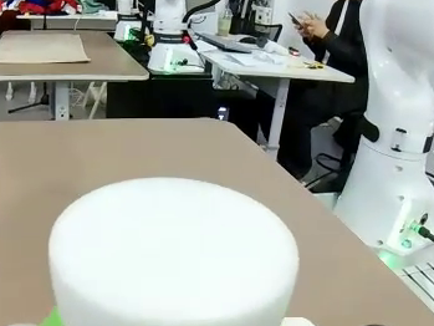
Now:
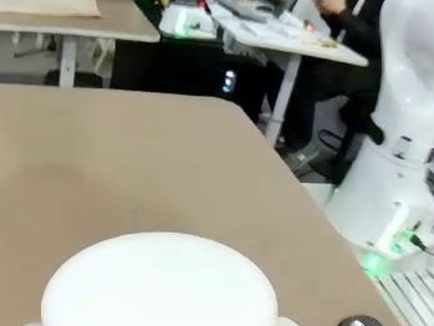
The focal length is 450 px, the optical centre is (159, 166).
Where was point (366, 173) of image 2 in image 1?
[366, 172]
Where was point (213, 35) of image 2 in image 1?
[200, 69]
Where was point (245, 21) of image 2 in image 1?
[231, 53]
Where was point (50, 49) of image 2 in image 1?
[43, 102]
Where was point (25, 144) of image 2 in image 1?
[24, 172]
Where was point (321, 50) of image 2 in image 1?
[308, 72]
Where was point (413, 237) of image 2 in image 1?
[422, 229]
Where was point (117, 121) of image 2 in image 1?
[114, 145]
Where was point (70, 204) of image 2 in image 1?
hidden
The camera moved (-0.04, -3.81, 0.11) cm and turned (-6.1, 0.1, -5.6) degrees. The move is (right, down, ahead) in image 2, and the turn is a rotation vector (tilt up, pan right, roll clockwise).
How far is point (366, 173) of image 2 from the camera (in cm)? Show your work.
Same point in image 1: (366, 172)
Lens distortion: too large to triangulate
Depth ≈ 61.6 cm
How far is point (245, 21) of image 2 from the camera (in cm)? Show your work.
Same point in image 1: (231, 53)
Lens distortion: too large to triangulate
Depth ≈ 183.1 cm
